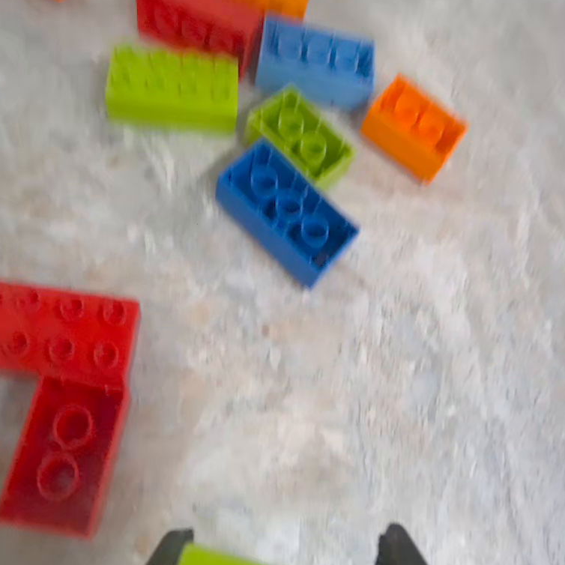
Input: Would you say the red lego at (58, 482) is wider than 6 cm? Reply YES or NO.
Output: NO.
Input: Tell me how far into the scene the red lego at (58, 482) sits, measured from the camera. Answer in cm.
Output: Estimated at 16.9 cm.
